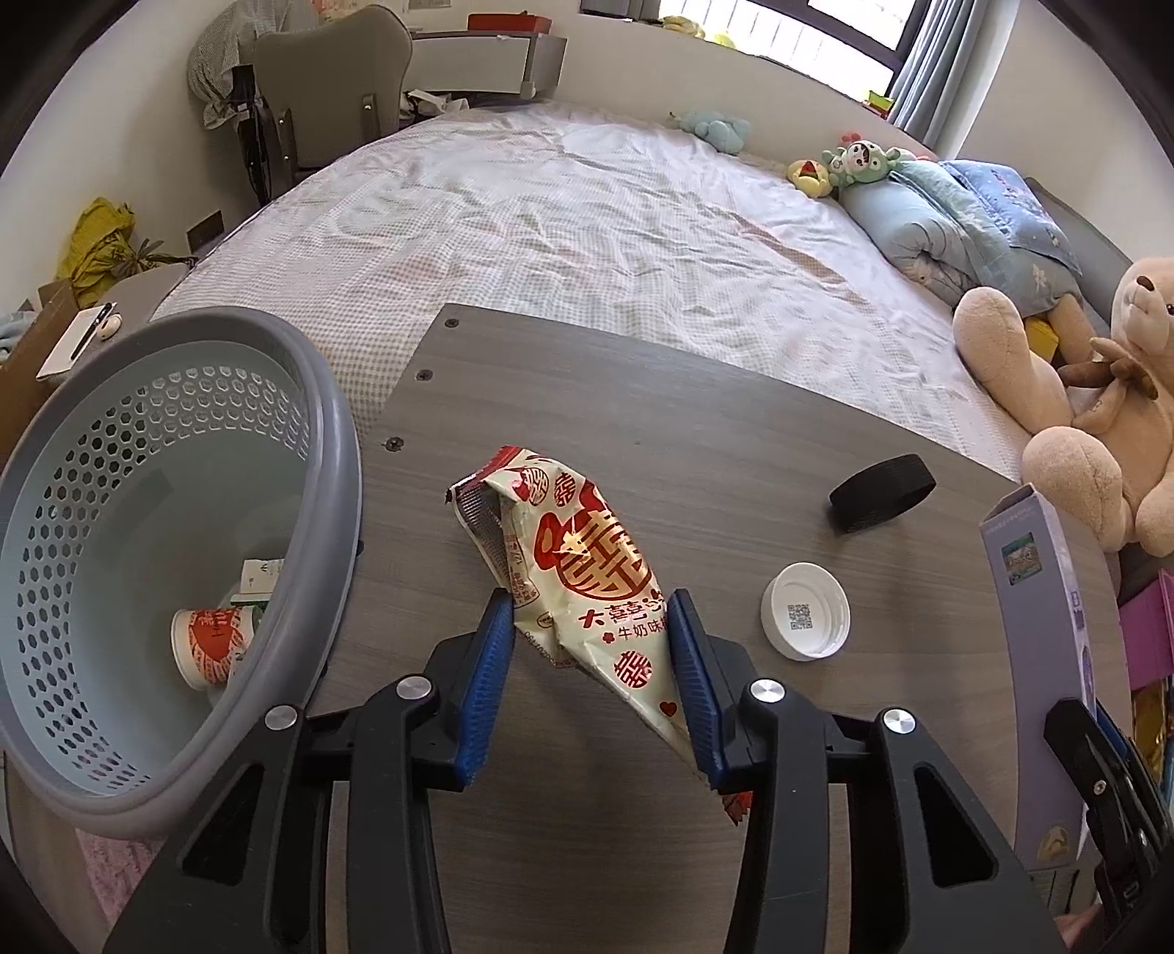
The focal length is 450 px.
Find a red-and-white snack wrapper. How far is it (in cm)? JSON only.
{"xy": [588, 601], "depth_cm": 11.6}
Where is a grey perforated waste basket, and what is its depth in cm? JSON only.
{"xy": [202, 445], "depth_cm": 22.5}
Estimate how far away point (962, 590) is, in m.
0.20
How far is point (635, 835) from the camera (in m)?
0.12
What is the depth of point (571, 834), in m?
0.11
